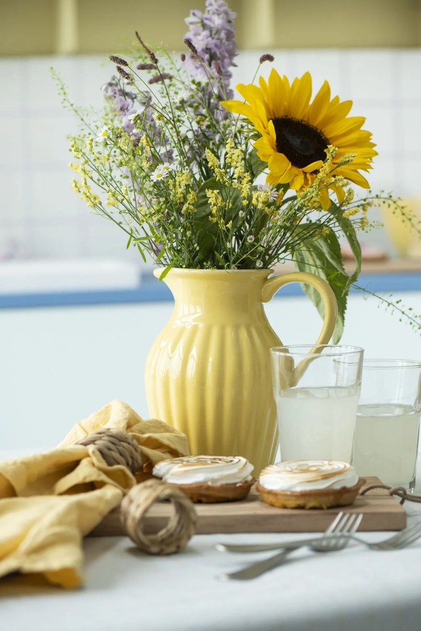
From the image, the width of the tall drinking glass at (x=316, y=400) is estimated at 8 cm.
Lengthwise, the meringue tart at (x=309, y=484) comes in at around 9 cm.
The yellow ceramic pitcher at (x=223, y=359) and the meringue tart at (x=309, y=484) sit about 23 cm from each other.
